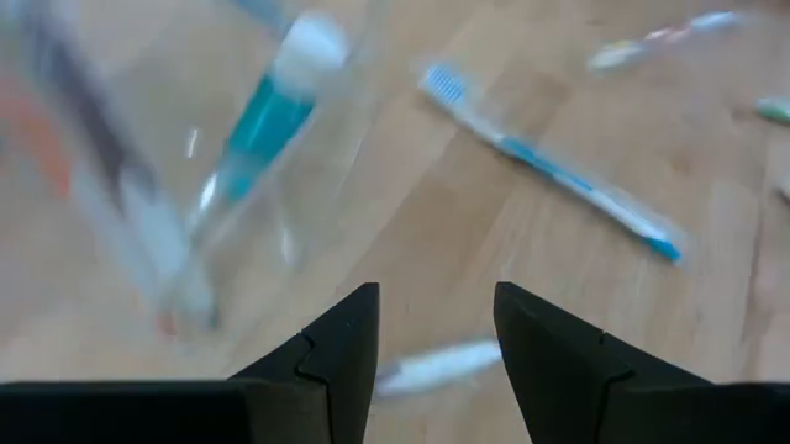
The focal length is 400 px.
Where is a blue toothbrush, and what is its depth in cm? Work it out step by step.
Position in the image: (442, 84)
Edge pixels: (426, 73), (676, 260)
Size in pixels = √((676 - 426)² + (260 - 73)²) = 312 px
Real size ≈ 18.6 cm
Depth = focal length · real size / size in pixels = 400 · 18.6 / 312 = 23.8 cm
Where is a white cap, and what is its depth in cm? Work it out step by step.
Position in the image: (314, 47)
Edge pixels: (284, 39), (339, 67)
Size in pixels = √((339 - 284)² + (67 - 39)²) = 62 px
Real size ≈ 2.1 cm
Depth = focal length · real size / size in pixels = 400 · 2.1 / 62 = 13.5 cm
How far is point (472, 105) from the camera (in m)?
0.26
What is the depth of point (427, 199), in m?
0.22
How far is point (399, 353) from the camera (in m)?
0.18
